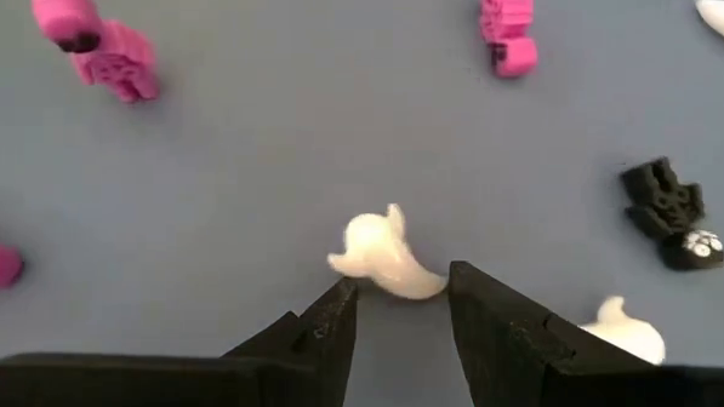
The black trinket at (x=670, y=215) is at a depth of 0.12m.
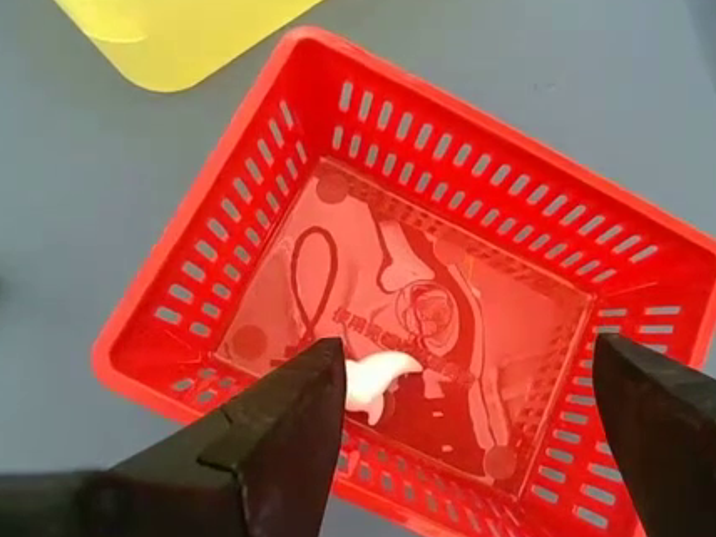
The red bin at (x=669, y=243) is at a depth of 0.16m.
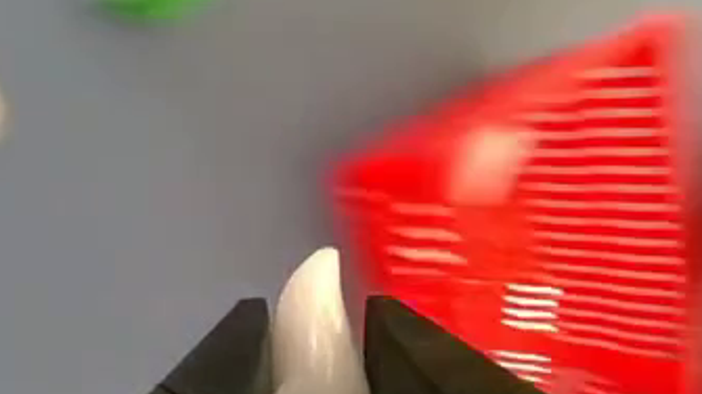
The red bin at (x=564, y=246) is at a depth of 0.28m.
